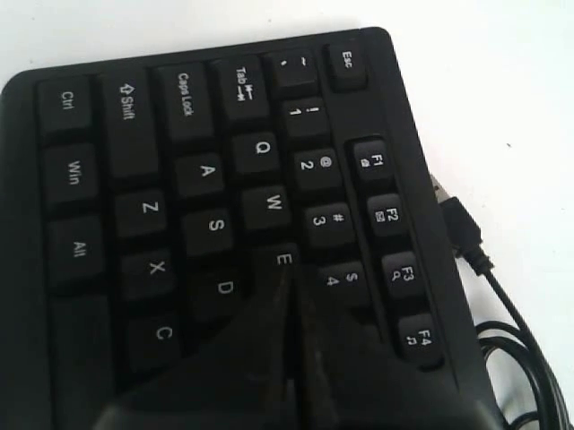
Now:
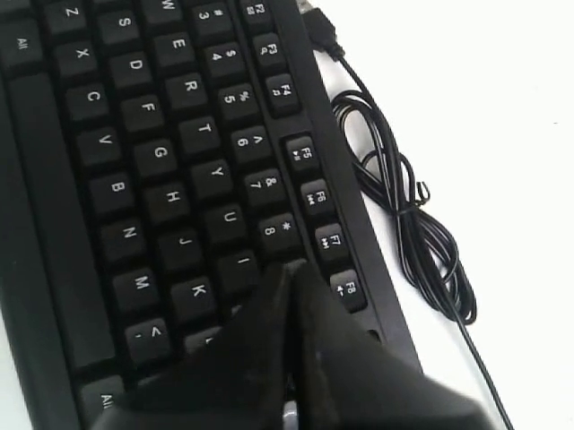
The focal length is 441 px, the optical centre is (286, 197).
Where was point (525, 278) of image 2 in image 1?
out of view
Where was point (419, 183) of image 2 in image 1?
out of view
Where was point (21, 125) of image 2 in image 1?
[61, 371]
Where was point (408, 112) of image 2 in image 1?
[567, 344]
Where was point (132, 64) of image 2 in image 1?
[219, 286]
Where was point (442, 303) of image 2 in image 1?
out of view
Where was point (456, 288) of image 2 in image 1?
out of view
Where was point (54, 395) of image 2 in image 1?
out of view
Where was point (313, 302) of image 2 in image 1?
on the gripper
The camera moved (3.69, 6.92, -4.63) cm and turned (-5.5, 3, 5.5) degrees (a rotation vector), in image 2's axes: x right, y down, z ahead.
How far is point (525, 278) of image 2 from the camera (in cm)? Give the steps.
Match in image 1: out of view, so can't triangulate
Depth: about 20.8 cm
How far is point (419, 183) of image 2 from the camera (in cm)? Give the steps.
Match in image 1: out of view, so can't triangulate
Depth: about 19.6 cm
